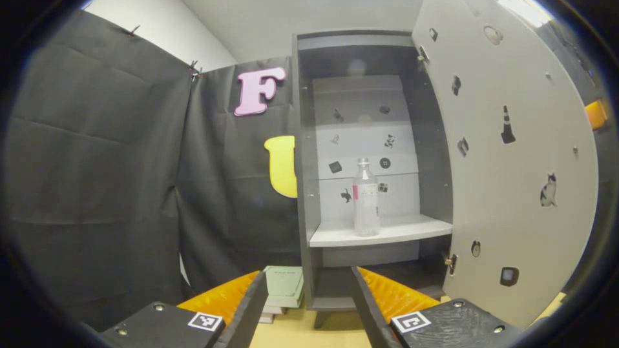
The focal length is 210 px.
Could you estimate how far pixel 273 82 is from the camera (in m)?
1.057

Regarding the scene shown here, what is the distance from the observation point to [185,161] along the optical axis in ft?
3.304

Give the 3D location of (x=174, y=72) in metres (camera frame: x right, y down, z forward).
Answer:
(-0.876, -0.735, 0.966)

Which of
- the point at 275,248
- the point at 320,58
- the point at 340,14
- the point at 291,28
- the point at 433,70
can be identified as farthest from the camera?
the point at 291,28

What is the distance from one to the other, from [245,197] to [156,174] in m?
0.510

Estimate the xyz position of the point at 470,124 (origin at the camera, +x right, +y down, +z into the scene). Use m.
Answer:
(0.315, -0.108, 0.303)

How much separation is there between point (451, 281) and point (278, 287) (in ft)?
1.703

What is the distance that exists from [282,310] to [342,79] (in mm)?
1009

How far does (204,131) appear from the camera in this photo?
104.0 centimetres

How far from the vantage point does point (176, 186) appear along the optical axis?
39.00 inches

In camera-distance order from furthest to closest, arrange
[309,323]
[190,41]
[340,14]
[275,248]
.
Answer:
1. [340,14]
2. [190,41]
3. [275,248]
4. [309,323]

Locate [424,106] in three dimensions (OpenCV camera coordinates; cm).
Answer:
(36.4, -24.0, 55.1)

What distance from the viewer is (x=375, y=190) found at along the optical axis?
0.470 metres

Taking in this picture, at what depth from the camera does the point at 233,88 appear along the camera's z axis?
1083 mm

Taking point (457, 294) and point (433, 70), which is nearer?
point (457, 294)

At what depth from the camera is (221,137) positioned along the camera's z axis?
103.0 centimetres

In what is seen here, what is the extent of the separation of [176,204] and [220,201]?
28.0 centimetres

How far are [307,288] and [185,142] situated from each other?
41.80 inches

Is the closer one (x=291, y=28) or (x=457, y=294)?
(x=457, y=294)

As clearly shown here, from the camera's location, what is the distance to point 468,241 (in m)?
0.308

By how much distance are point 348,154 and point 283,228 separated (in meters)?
0.478

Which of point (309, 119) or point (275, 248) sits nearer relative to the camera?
point (309, 119)

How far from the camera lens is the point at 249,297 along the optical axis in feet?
0.333
